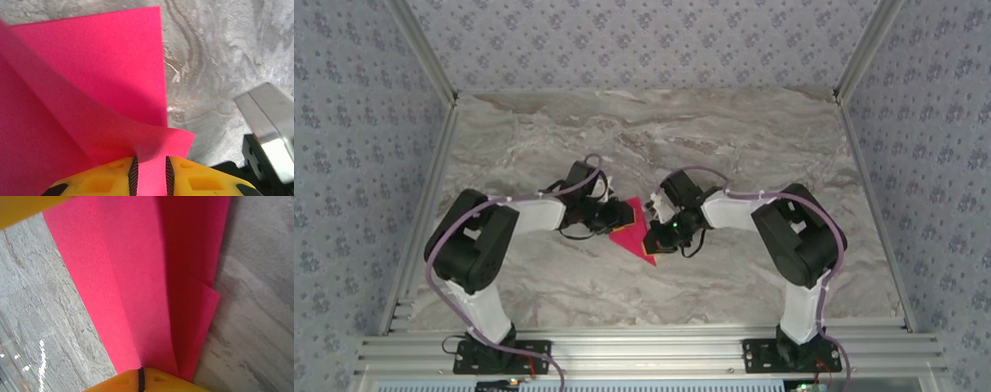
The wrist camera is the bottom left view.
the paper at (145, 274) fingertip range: 46 mm
